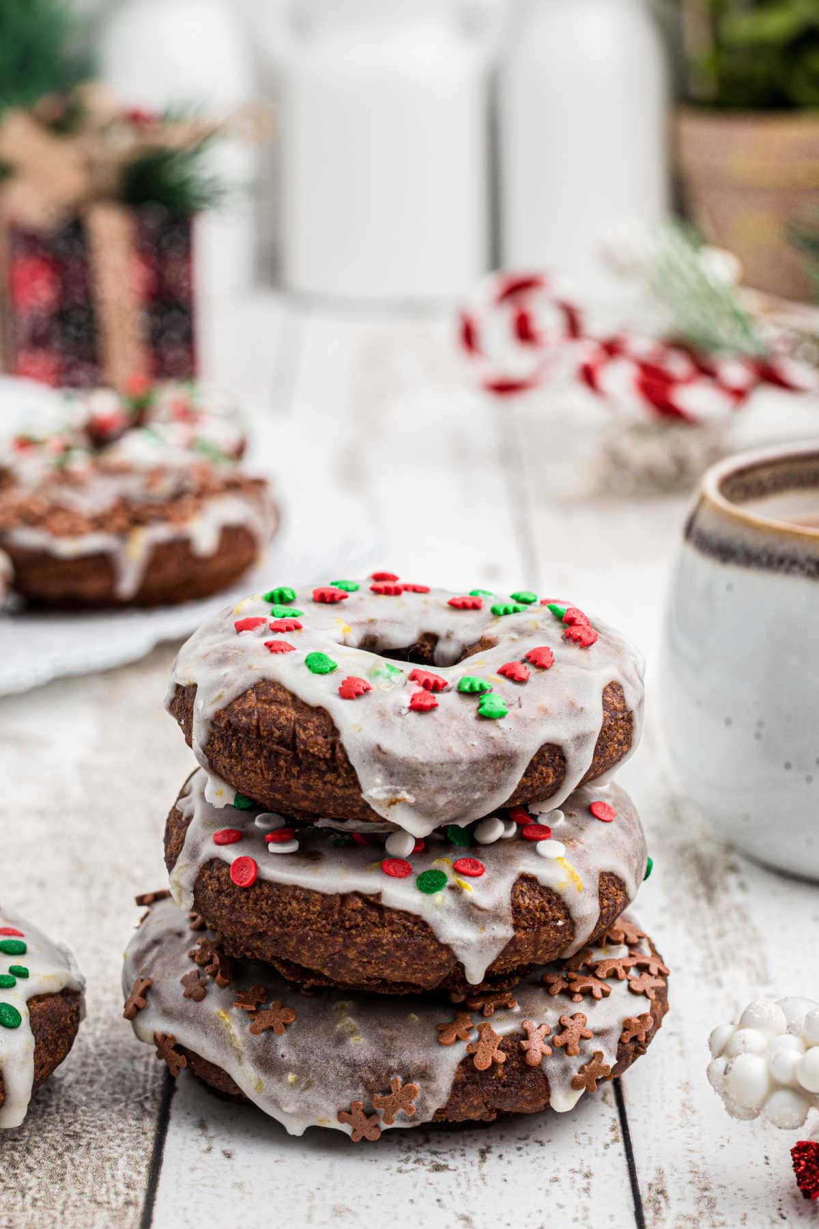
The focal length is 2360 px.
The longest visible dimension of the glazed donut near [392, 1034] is 8.2 centimetres.
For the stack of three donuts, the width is 8.7 centimetres.
